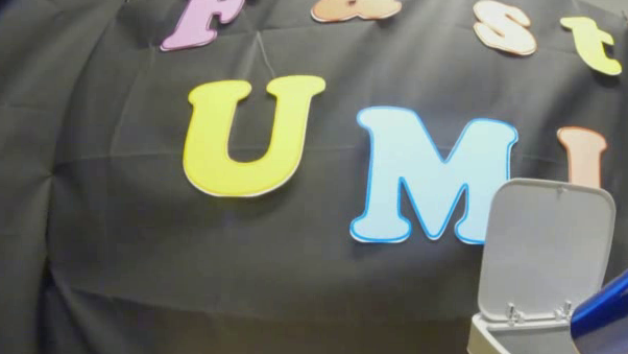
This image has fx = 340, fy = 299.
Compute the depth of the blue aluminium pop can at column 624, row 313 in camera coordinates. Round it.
In camera coordinates, the blue aluminium pop can at column 624, row 313 has a depth of 14 cm.
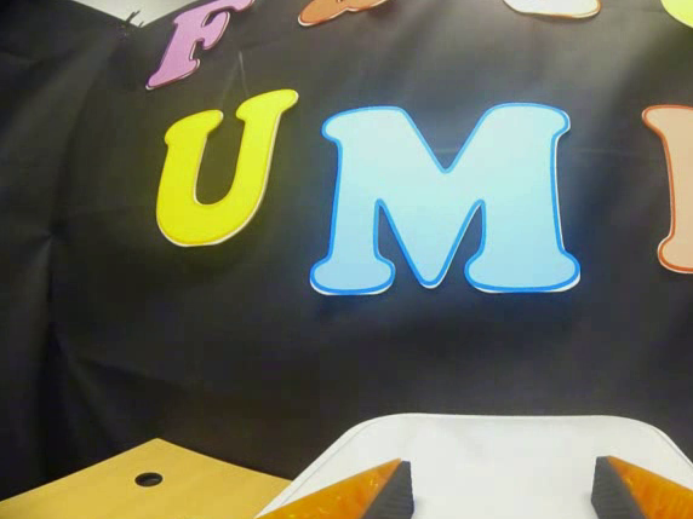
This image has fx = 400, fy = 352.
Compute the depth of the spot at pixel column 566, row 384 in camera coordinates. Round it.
In camera coordinates, the spot at pixel column 566, row 384 has a depth of 40 cm.
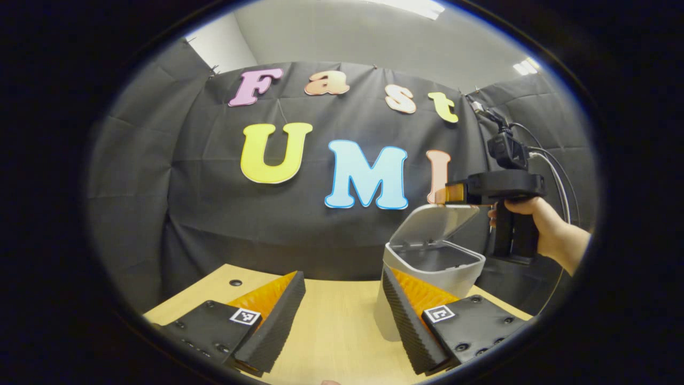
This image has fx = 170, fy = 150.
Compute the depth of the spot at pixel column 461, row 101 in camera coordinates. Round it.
In camera coordinates, the spot at pixel column 461, row 101 has a depth of 94 cm.
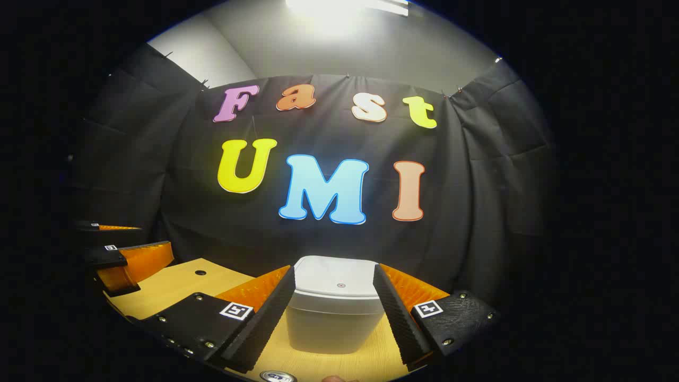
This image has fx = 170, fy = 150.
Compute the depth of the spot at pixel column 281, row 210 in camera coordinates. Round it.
In camera coordinates, the spot at pixel column 281, row 210 has a depth of 70 cm.
